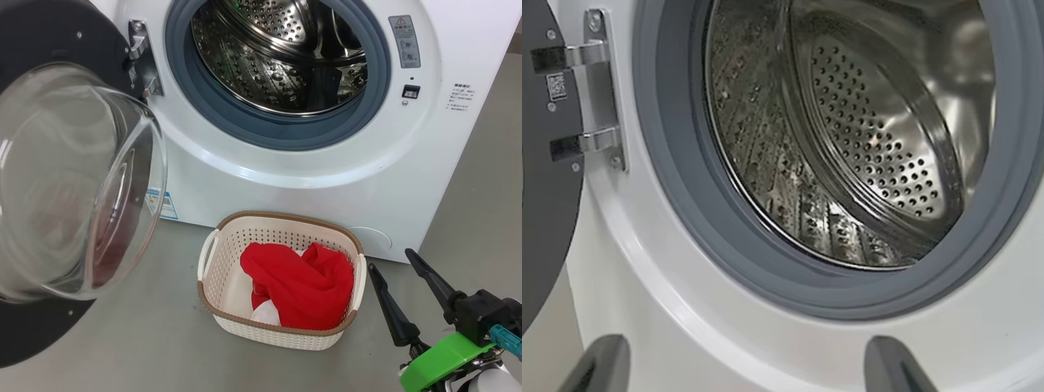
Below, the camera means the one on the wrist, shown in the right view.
(1) Which is farther away in this picture, the point at (742,74) or the point at (761,211)?
Solution: The point at (742,74).
(2) What's the as-the-crow-flies distance from the point at (583,94) to the point at (669,108)?
Solution: About 7.8 centimetres.
(3) Compute the norm of the vector from the point at (761,211) to the point at (785,173).
Solution: About 21.5 centimetres.
(4) What's the 3D distance the point at (925,225) to the point at (742,74)?
Solution: About 31.2 centimetres.
(5) What distance separates the point at (669,108) from the camera?
Solution: About 55.3 centimetres.
(6) Do you think the point at (637,324) or the point at (785,173) is closer to the camera?
Solution: The point at (637,324).
(7) From where the camera is, is the point at (925,225) the more distant one compared to the point at (583,94)? Answer yes or no.
Solution: Yes.
